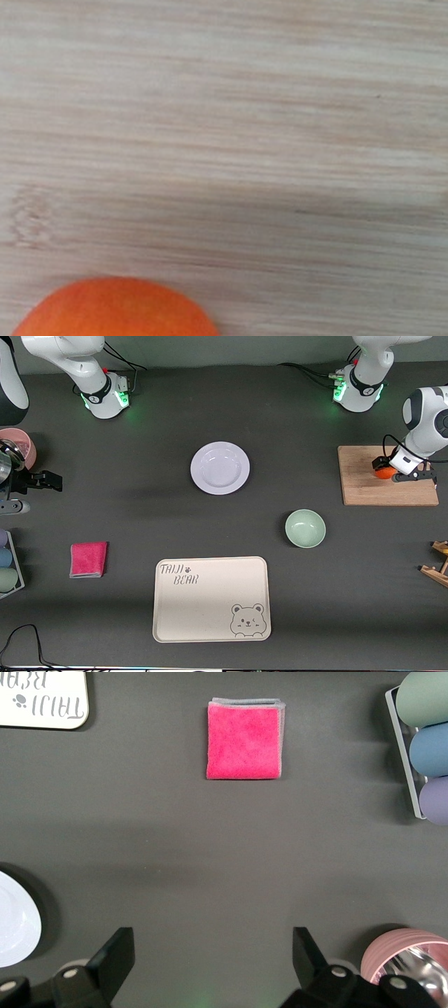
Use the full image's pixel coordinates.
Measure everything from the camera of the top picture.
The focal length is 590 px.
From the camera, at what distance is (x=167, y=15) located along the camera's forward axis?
15.6 cm

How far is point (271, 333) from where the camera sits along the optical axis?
0.575ft

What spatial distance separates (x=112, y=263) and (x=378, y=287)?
0.252 feet

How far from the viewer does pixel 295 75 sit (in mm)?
162

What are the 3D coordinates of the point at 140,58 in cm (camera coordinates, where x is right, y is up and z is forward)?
(-2.2, 2.8, 15.7)

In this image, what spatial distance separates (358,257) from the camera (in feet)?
0.566

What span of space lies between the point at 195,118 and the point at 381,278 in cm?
7.0

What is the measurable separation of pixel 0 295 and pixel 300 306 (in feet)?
0.290

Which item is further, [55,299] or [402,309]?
[402,309]

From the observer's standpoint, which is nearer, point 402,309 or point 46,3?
point 46,3

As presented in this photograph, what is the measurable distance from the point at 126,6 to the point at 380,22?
6.5 centimetres

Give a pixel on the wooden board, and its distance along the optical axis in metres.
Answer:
(135, 101), 0.159 metres

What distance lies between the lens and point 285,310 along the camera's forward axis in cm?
17.4

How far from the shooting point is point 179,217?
16.6 cm

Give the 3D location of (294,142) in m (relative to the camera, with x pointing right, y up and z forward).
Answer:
(0.018, 0.006, 0.165)

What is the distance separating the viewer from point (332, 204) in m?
0.169

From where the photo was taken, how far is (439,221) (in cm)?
17.2
